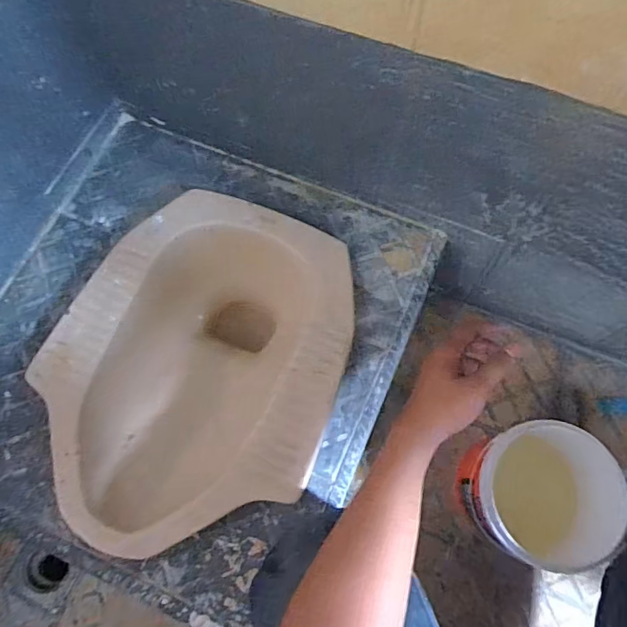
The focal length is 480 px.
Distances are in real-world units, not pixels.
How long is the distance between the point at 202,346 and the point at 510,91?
0.521 m

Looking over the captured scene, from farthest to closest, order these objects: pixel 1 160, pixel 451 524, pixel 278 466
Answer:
pixel 451 524
pixel 1 160
pixel 278 466

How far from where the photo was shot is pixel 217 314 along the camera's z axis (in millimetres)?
754

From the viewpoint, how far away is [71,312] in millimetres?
652

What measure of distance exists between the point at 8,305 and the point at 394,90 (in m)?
0.601

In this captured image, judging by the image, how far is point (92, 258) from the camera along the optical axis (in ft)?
2.348

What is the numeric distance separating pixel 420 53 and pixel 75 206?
0.547 meters

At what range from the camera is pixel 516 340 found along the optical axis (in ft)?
2.863

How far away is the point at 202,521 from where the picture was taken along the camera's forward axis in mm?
560

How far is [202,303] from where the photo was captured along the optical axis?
2.404ft

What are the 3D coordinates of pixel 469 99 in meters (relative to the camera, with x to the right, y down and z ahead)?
(0.163, -0.224, 0.504)

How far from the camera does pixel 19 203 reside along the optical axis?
0.681m

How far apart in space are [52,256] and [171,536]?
0.434 m

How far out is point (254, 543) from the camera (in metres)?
0.595

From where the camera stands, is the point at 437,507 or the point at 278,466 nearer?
the point at 278,466

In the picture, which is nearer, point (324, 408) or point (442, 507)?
point (324, 408)

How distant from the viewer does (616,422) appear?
0.814 metres

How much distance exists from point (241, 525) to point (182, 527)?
0.080 meters

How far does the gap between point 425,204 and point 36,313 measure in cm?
57.3

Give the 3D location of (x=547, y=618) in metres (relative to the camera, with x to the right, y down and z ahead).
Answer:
(0.356, 0.464, 0.734)

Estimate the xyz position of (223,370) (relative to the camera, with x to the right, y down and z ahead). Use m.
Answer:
(-0.141, 0.089, 0.754)

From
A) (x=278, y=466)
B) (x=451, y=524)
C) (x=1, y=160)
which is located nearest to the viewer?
(x=278, y=466)

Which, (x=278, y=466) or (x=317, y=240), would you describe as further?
(x=317, y=240)
